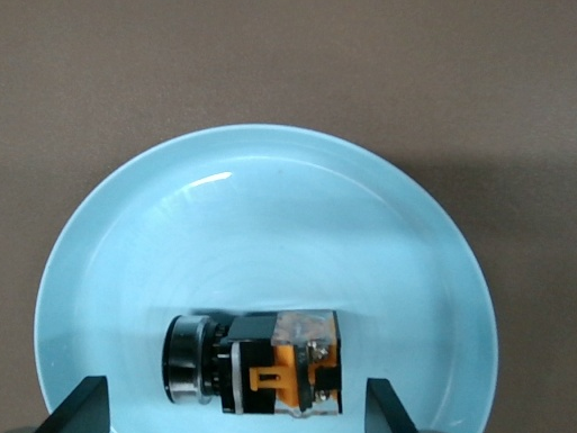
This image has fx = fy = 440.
**The light blue plate at <126, 244> or the orange switch at <255, 364>: which one is farther away from the camera?**
The light blue plate

**How far is point <371, 136> from me, looking through this camera?**
177 millimetres

**what is distance of point <154, 171> to the camera**
168 millimetres

**Please report the distance between the lens and point <430, 5>.**
171 millimetres

**From the camera, how far is point <346, 241>?**
175 millimetres

**How far off is point <459, 180> from whoever took this picture?**
177 millimetres

**Can you tell if point <88, 37> is more than 300 millimetres away from the camera? Reply YES or NO.**
NO

**How much is the distance from the light blue plate at <126, 244> to the orange switch at <255, 364>?**
74 millimetres

